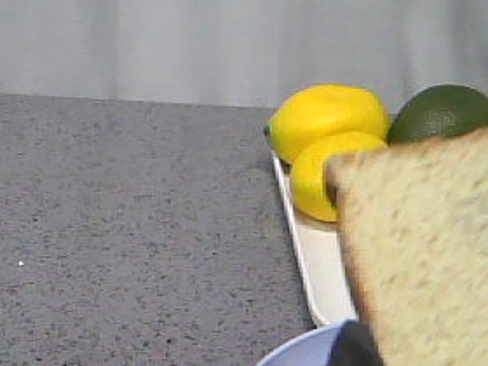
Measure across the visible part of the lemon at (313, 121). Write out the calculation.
Physical size: about 7.9 cm
Edge pixels: (266, 134), (380, 103)
Size in the image = sqrt((380 - 266)^2 + (134 - 103)^2) = 118 px
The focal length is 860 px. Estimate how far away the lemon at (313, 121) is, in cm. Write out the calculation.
Distance = focal length * physical size / size in the image = 860 * 7.9 / 118 = 57.6 cm
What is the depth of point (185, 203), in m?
0.576
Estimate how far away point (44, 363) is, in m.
0.423
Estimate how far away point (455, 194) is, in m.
0.260
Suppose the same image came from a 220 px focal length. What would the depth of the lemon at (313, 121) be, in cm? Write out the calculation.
Distance = focal length * physical size / size in the image = 220 * 7.9 / 118 = 14.7 cm
